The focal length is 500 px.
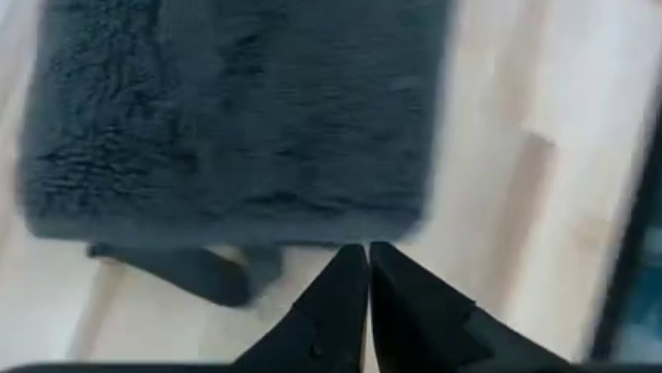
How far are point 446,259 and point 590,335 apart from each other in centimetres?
9.3

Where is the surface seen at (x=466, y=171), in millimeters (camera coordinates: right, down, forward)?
(60, -7, 222)

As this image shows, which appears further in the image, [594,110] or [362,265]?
[594,110]

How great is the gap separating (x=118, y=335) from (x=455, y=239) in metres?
0.141

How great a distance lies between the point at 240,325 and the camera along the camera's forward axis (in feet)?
0.625

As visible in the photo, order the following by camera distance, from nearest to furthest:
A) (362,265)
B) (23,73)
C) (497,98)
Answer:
(362,265) → (23,73) → (497,98)

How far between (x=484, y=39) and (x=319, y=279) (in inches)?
6.89

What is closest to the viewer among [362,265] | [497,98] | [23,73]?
[362,265]

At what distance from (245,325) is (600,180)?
184 millimetres

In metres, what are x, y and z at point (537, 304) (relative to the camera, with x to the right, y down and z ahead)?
(0.097, 0.055, 0.236)

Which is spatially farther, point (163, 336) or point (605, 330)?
point (605, 330)

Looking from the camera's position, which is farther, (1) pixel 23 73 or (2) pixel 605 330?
(2) pixel 605 330

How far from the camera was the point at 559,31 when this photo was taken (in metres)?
0.236

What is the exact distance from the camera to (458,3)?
0.217 meters

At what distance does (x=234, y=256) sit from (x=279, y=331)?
126 mm

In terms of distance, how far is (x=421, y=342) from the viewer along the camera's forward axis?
0.070 m

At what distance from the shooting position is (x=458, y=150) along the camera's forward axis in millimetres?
220

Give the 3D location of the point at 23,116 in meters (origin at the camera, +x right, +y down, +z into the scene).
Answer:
(-0.103, -0.023, 0.165)

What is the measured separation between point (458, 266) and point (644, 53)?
14.9 cm

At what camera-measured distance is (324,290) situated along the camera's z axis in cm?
8.0

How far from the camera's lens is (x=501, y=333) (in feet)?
0.222

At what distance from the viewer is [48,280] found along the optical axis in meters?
0.169

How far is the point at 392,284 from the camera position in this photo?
0.279ft
